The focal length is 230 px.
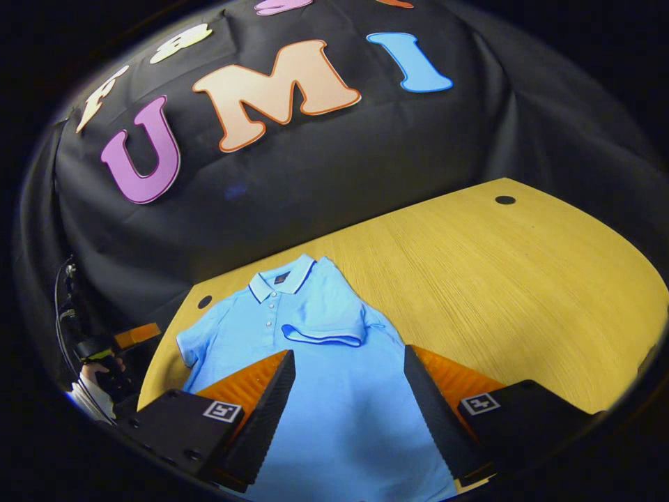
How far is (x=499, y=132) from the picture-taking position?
468 millimetres

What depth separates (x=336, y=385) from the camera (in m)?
0.22

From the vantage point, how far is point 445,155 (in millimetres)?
501

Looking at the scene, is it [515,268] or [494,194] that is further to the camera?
[494,194]

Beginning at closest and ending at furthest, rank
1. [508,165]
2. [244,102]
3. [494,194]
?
[244,102], [494,194], [508,165]

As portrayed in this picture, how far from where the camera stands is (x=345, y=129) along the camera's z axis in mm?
450

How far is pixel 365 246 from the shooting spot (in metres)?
0.47

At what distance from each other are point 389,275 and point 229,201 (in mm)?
423

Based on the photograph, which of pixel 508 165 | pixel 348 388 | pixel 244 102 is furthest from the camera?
pixel 508 165

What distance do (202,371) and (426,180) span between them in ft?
2.32

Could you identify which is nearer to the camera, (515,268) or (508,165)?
(515,268)

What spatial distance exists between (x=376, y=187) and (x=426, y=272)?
0.30 m

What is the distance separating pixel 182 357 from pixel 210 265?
0.33 metres

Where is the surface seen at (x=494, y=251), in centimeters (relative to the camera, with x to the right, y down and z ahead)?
(26.9, -0.1, 30.8)

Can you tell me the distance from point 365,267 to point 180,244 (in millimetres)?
522

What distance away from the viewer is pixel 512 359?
0.16m

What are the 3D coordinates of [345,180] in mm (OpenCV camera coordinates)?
(25, -192, 516)

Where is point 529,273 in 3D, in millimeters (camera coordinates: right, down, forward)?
(288, 36, 235)

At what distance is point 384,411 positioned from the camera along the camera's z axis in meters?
0.17

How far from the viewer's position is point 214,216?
0.52 m

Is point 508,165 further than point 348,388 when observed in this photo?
Yes

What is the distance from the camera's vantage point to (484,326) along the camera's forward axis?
0.21m

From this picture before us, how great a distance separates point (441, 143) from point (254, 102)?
482 mm
